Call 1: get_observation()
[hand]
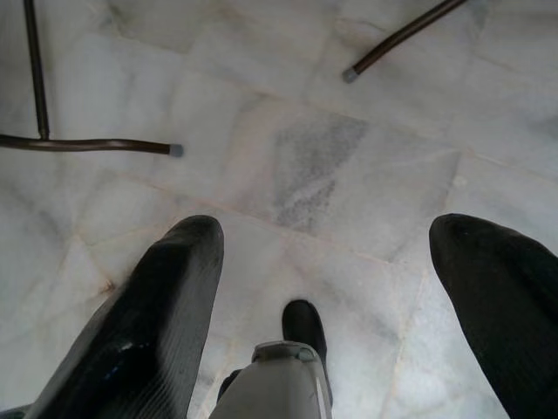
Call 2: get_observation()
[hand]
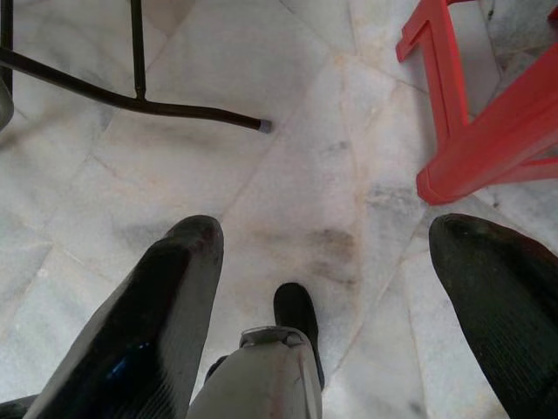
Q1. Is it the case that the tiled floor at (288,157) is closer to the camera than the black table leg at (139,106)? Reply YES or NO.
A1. NO

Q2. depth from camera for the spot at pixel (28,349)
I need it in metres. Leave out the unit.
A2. 0.686

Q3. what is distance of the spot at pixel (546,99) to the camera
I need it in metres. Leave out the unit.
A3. 0.355

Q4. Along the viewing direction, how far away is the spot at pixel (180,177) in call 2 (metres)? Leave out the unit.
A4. 0.709

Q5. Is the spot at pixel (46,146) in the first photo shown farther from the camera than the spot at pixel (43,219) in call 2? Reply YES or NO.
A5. NO

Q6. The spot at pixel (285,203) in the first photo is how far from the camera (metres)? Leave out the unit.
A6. 0.692

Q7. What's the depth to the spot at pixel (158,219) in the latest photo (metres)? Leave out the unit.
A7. 0.699

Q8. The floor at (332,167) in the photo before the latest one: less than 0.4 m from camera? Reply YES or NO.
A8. NO

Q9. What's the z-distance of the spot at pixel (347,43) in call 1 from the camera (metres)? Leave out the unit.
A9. 0.749

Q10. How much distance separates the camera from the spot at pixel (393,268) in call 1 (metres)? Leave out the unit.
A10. 0.644

